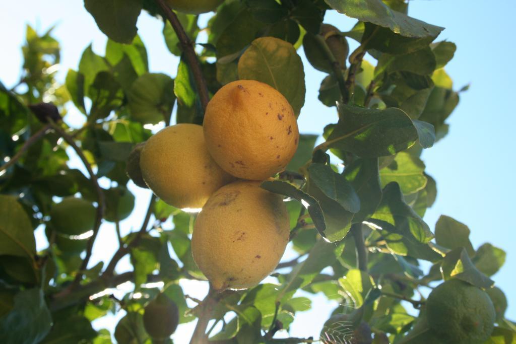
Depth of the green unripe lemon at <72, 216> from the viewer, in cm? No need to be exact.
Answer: 86 centimetres
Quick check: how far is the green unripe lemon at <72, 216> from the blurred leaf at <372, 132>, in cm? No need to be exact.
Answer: 44 centimetres
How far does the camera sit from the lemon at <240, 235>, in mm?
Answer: 528 millimetres
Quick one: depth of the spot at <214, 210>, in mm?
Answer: 542 millimetres
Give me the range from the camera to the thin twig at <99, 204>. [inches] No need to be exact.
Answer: 31 inches
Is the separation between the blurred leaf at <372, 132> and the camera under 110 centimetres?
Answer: yes
